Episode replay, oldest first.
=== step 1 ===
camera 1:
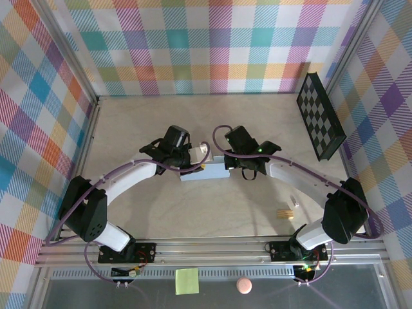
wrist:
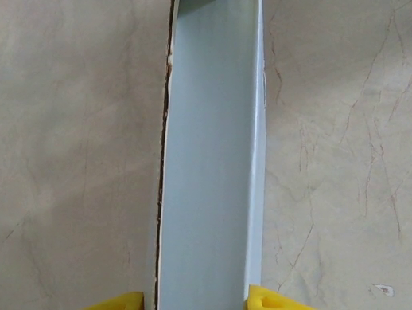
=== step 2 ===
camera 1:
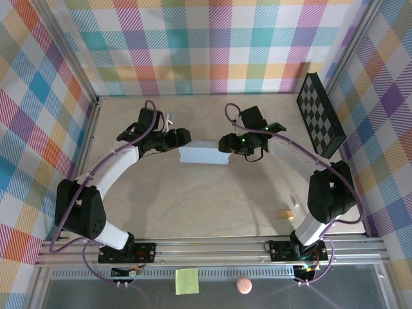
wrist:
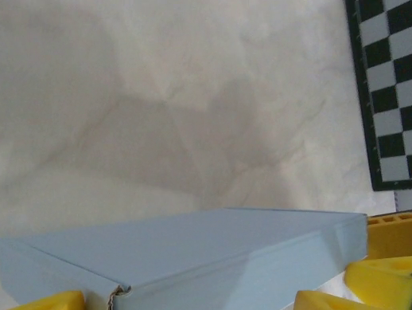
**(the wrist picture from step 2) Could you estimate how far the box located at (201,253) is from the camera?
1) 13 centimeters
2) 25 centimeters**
1) 13 centimeters

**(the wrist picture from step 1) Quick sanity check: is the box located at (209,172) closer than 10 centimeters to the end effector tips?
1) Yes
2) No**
1) Yes

